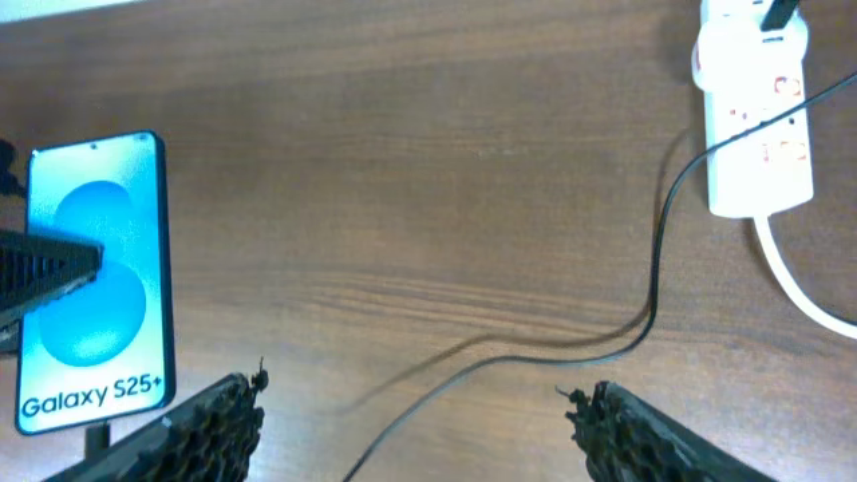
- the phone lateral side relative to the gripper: left
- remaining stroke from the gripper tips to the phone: 4 inches
